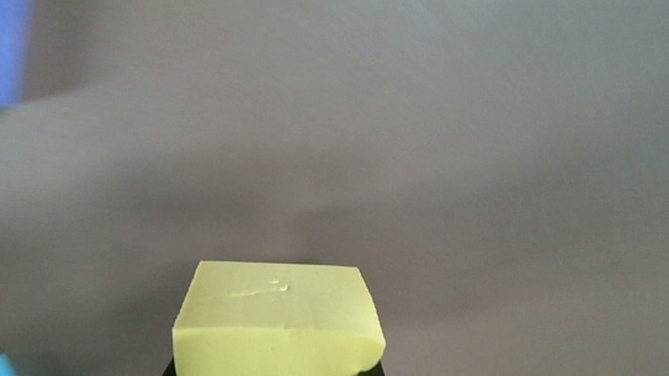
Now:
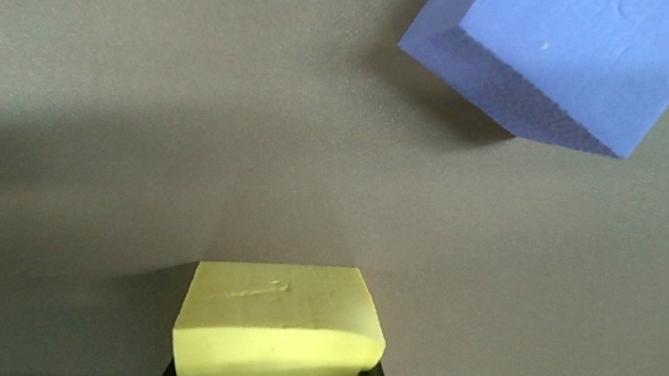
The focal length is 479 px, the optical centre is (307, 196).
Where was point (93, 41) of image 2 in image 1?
out of view
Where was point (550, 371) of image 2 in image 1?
[144, 278]
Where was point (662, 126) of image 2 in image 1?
[118, 53]
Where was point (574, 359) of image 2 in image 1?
[158, 262]
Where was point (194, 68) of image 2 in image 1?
out of view
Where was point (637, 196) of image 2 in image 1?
[131, 115]
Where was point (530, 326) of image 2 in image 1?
[105, 247]
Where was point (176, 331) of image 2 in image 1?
moved
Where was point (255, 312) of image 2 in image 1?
moved
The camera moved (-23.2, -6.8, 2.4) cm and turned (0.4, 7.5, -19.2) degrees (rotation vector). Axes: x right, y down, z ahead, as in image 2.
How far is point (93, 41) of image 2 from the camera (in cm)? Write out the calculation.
In image 1: out of view, so can't triangulate
Depth by eye ≈ 16.7 cm
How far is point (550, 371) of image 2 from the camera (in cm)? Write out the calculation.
In image 1: (144, 278)
Lens distortion: small
Corrected for the turn = (144, 278) rotated by (-0.4, -7.5, 19.2) degrees = (51, 214)
Disparity in x = 51 − 550 = -499 px
Pixels from centre = 51 − 307 = -256 px
Depth = (focal length × move right − pixels from centre × move ahead) ÷ disparity = (479 × (-23.2) − (-256) × 2.4) ÷ (-499) = (-11112.8 − (-614.4)) ÷ (-499) = -10498.4 ÷ (-499) = 21.0 cm
